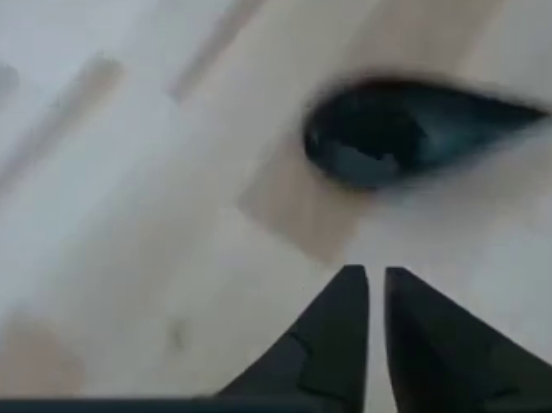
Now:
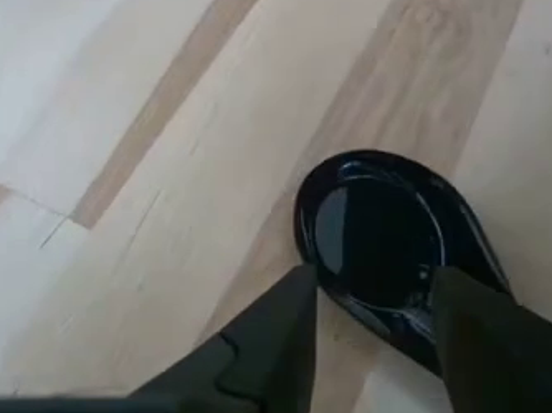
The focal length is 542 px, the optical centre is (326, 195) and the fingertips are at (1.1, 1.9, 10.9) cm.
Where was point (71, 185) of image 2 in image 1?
[168, 68]
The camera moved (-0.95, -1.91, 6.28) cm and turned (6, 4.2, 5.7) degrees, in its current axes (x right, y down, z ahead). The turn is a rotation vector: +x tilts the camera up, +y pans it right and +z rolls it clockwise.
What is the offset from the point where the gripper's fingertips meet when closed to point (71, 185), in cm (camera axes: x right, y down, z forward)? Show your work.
Match in image 1: (168, 68)
Lens distortion: small
Corrected for the turn = (168, 68) rotated by (-6, -4.2, -5.7) degrees = (118, 142)
Disparity in x = 118 - 71 = 47 px
Pixels from centre = 118 - 326 = -208 px
Depth = (focal length · move right - pixels from centre · move ahead) / disparity = (542 · (-0.95) - (-208) · 6.28) / 47 = (-514.9 - (-1306.24)) / 47 = 791.34 / 47 = 16.8 cm
Right of the camera = (x - centre x) · depth / focal length = (71 - 326) · 16.8 / 542 = -7.9 cm
Down from the camera = (y - centre y) · depth / focal length = (185 - 195) · 16.8 / 542 = -0.3 cm
From the fingertips = (right, down, depth) - fingertips = (-7.9, -0.3, 16.8) - (1.1, 1.9, 10.9) = (-9.0, -2.2, 5.9) cm
Would the fingertips close on that exact spot? no
